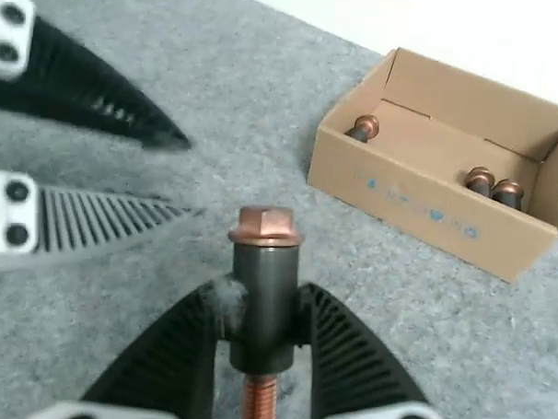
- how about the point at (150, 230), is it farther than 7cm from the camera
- yes
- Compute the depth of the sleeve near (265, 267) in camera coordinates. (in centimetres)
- The sleeve near (265, 267) sits about 10.1cm away.
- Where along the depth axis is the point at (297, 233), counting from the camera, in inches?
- Close to 4.2in.
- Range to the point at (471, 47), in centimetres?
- About 40.0cm from the camera.
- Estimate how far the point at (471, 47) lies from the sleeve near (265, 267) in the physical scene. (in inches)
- I'd say 15.5in.
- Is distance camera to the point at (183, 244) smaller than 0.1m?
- no
